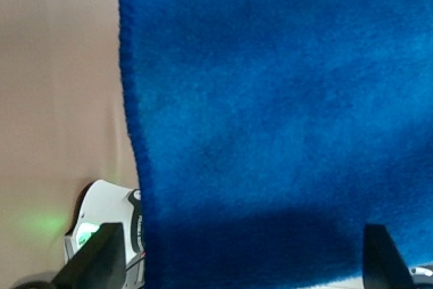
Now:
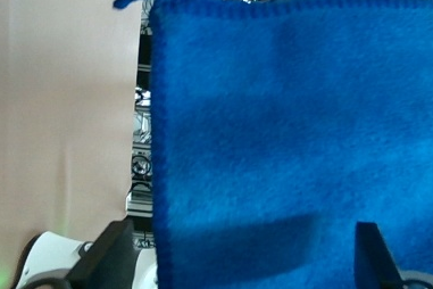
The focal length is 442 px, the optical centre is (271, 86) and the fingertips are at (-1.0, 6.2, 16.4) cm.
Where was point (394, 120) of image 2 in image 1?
[383, 12]
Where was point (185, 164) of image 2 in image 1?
[151, 59]
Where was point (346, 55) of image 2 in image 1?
out of view
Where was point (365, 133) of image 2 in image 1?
[348, 26]
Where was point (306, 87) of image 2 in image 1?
out of view
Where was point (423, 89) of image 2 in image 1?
out of view
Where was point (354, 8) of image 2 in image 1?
out of view
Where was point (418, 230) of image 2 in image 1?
[416, 133]
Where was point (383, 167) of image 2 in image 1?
[371, 64]
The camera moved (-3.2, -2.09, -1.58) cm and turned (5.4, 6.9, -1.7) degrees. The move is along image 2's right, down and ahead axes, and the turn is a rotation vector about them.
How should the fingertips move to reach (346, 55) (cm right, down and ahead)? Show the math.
In image 1: out of view, so can't triangulate
Estimated depth ≈ 16.7 cm
Right of the camera = (x - centre x) * depth / focal length = (346 - 271) * 16.7 / 442 = 2.8 cm
Down from the camera = (y - centre y) * depth / focal length = (55 - 86) * 16.7 / 442 = -1.2 cm
From the fingertips = (right, down, depth) - fingertips = (2.8, -1.2, 16.7) - (-1.0, 6.2, 16.4) = (3.8, -7.4, 0.3) cm
Between the fingers? no
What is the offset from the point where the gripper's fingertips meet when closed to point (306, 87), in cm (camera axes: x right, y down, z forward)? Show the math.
In image 1: out of view, so can't triangulate
Estimated depth ≈ 16.3 cm
Right of the camera = (x - centre x) * depth / focal length = (306 - 271) * 16.3 / 442 = 1.3 cm
Down from the camera = (y - centre y) * depth / focal length = (87 - 86) * 16.3 / 442 = 0.0 cm
From the fingertips = (right, down, depth) - fingertips = (1.3, 0.0, 16.3) - (-1.0, 6.2, 16.4) = (2.3, -6.2, -0.1) cm
Between the fingers? no
